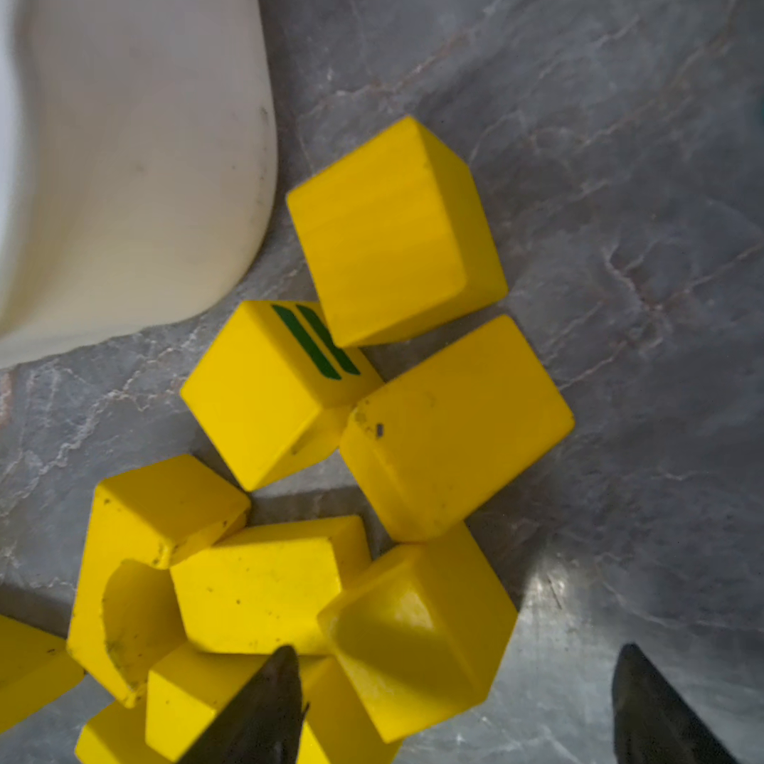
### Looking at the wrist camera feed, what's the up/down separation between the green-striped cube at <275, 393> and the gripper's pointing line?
Approximately 0.045 metres up.

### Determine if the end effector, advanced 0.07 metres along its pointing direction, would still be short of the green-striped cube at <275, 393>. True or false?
False

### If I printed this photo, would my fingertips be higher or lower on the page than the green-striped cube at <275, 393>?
The fingertips are lower in the photo.

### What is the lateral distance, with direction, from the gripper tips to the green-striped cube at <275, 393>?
I'd say 0.038 metres left.

